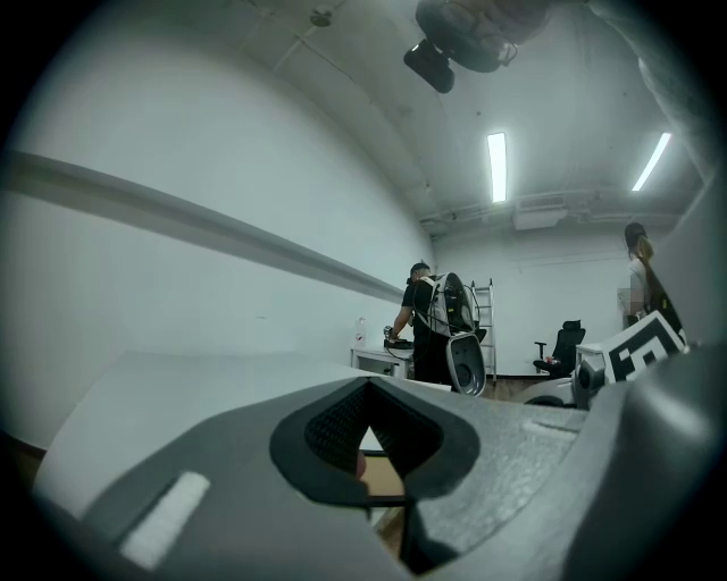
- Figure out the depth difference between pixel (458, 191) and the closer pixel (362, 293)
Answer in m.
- 0.71 m
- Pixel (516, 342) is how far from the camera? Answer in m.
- 2.42 m
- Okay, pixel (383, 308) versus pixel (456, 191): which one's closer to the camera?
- pixel (383, 308)
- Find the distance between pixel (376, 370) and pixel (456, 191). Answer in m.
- 3.03 m
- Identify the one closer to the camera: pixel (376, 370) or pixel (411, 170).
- pixel (376, 370)
